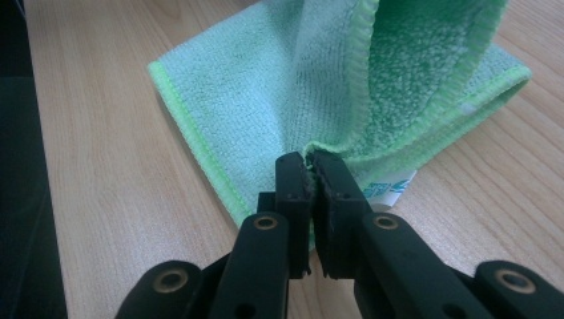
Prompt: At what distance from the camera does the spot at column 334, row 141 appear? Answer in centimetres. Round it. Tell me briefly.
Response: The distance between the lens and the spot at column 334, row 141 is 10 centimetres.

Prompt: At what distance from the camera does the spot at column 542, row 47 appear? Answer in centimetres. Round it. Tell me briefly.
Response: The distance between the lens and the spot at column 542, row 47 is 14 centimetres.

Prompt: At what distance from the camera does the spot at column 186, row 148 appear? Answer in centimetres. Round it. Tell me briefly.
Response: The distance between the lens and the spot at column 186, row 148 is 14 centimetres.

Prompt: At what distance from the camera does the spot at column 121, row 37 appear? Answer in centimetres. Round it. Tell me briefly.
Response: The distance between the lens and the spot at column 121, row 37 is 19 centimetres.

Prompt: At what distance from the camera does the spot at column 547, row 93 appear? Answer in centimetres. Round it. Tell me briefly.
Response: The distance between the lens and the spot at column 547, row 93 is 12 centimetres.

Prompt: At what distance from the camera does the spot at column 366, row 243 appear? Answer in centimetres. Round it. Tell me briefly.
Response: The distance between the lens and the spot at column 366, row 243 is 6 centimetres.

